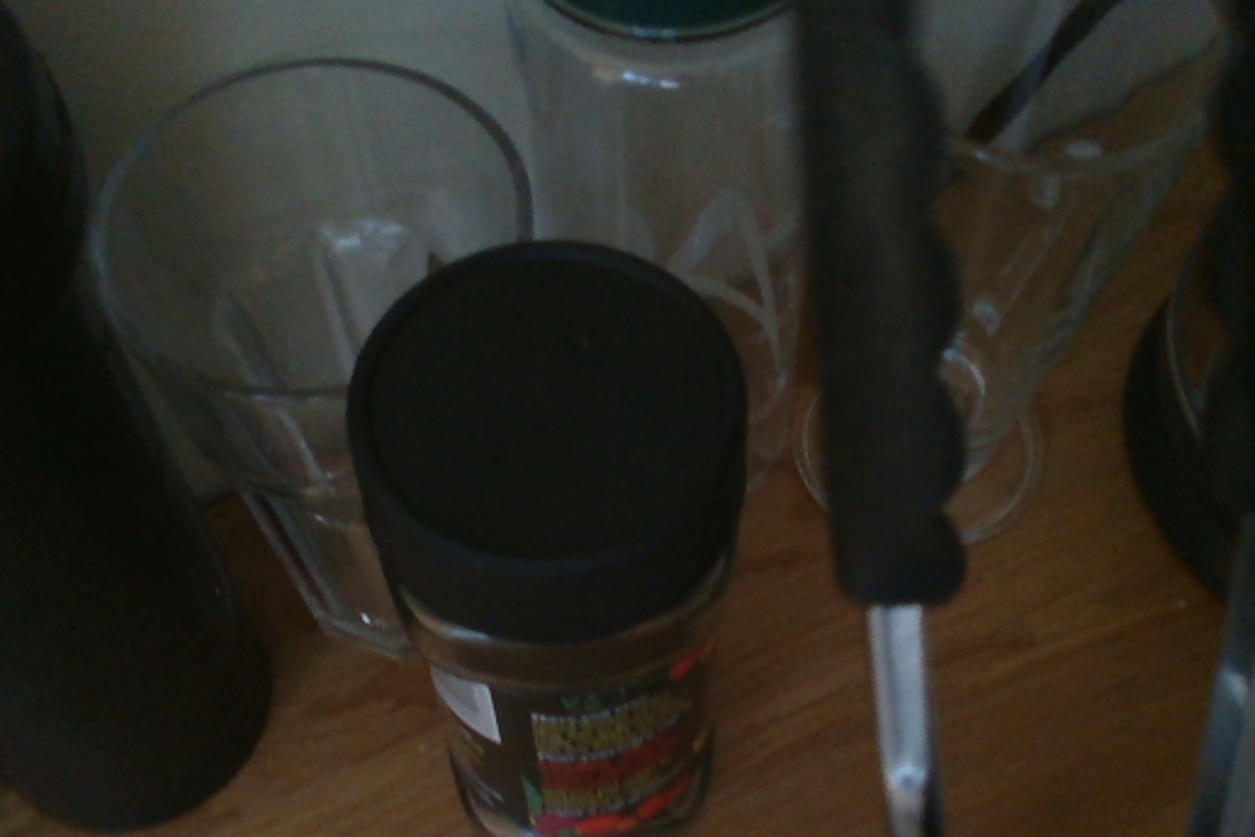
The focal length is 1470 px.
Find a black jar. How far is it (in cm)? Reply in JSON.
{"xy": [546, 397], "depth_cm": 23.5}
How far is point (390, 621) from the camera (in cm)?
37.6
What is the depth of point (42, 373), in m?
0.23
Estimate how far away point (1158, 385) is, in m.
0.41
